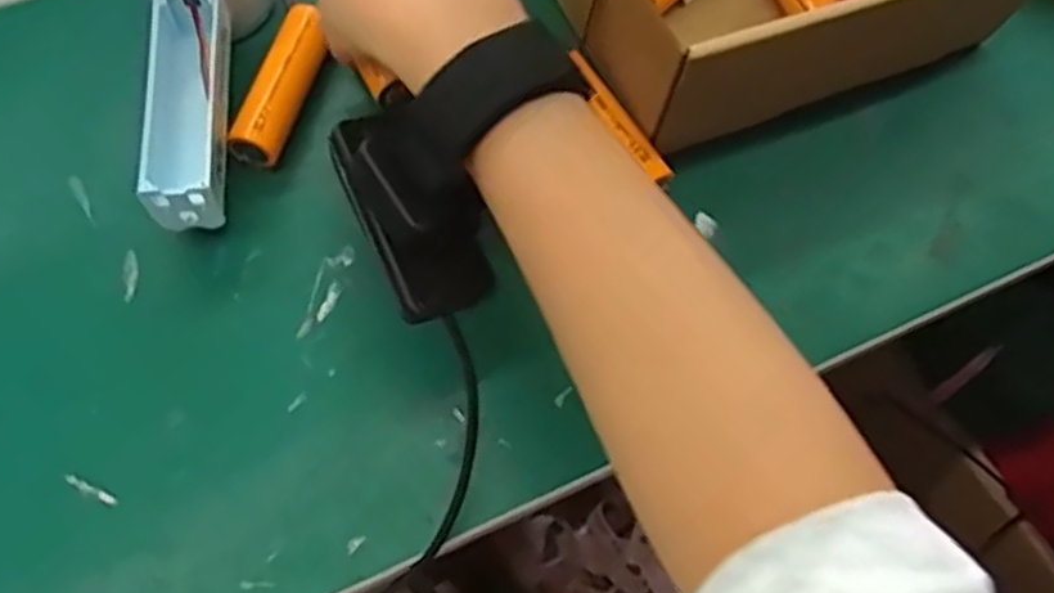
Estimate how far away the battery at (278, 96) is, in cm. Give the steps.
Opposite edges: (317, 10), (246, 164)
Real span ≈ 7.3 cm
Span in pixels = √((317 − 246)² + (164 − 10)²) = 170 px
Focal length ≈ 890 px
Depth = focal length × real span ÷ span in pixels = 890 × 7.3 ÷ 170 = 38.2 cm
